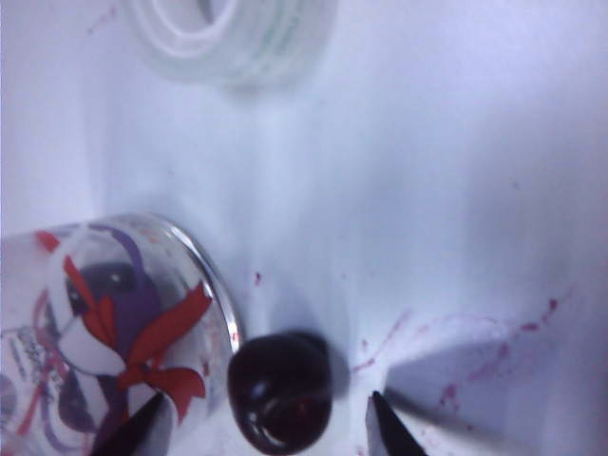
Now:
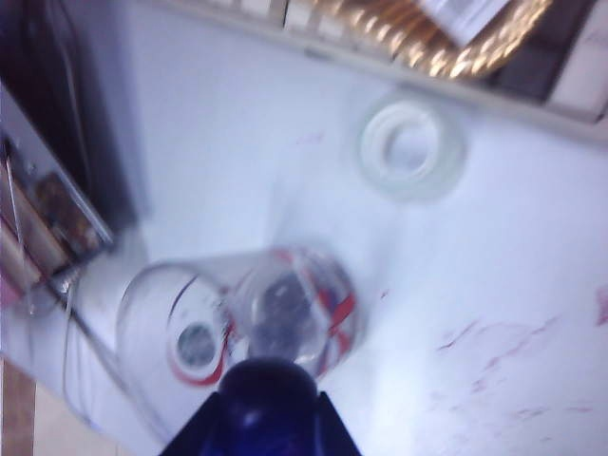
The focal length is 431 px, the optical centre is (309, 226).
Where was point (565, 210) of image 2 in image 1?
[557, 24]
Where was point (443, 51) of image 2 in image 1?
out of view
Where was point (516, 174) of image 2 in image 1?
out of view
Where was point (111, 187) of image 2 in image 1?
out of view
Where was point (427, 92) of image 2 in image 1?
out of view
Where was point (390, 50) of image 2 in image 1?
out of view
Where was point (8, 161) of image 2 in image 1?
out of view
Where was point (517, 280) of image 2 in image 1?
[467, 221]
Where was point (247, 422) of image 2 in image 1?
moved
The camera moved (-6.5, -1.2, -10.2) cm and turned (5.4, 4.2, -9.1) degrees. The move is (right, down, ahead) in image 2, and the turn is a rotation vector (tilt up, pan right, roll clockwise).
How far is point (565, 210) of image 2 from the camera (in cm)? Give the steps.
Same point in image 1: (557, 24)
Lens distortion: small
Corrected for the turn = (557, 24) rotated by (-5.4, -4.2, 9.1) degrees = (533, 114)
Parallax in y = 114 - 210 = -96 px
Pixels from centre = 114 - 226 = -112 px
Depth = (focal length * move down - pixels from centre * move ahead) / parallax = (431 * (-1.2) - (-112) * (-10.2)) / (-96) = (-517.2 - 1142.4) / (-96) = -1659.6 / (-96) = 17.3 cm
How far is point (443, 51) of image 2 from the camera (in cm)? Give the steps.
Same point in image 1: out of view, so can't triangulate
Depth by eye ~ 14.7 cm
